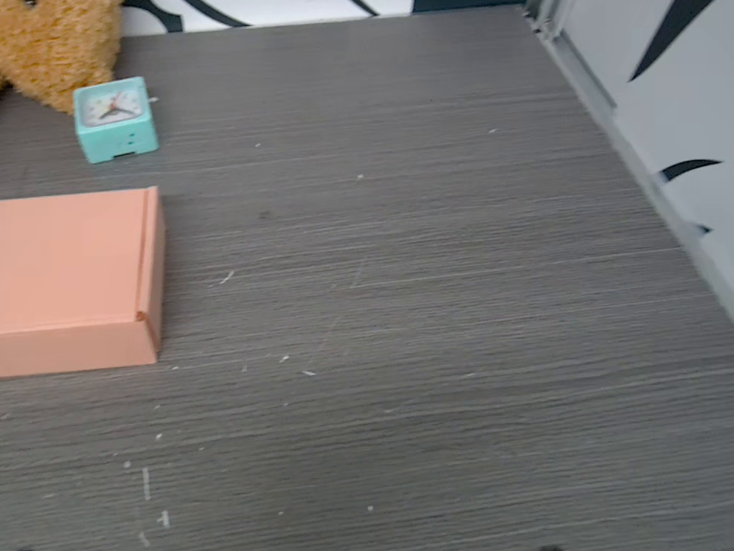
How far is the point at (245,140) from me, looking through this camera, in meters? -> 0.423
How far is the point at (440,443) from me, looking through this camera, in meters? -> 0.293
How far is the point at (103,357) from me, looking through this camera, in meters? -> 0.282
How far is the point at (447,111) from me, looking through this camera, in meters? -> 0.471
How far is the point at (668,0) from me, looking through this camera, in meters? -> 0.488
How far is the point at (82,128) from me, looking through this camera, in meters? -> 0.368
